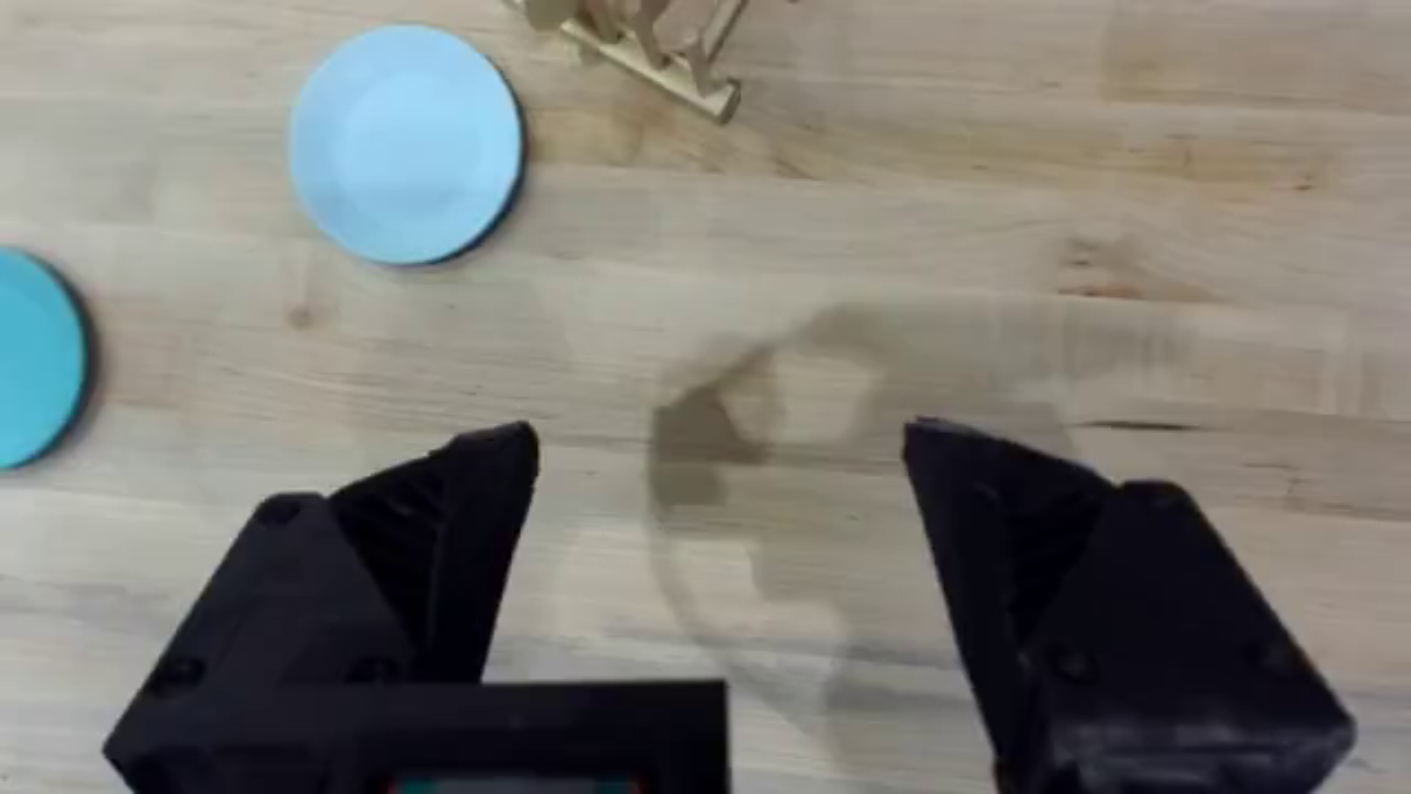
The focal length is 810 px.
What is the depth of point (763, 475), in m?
0.384
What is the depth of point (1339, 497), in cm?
36.5
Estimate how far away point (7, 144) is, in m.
0.412
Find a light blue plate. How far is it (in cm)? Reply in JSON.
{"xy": [404, 129], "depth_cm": 39.2}
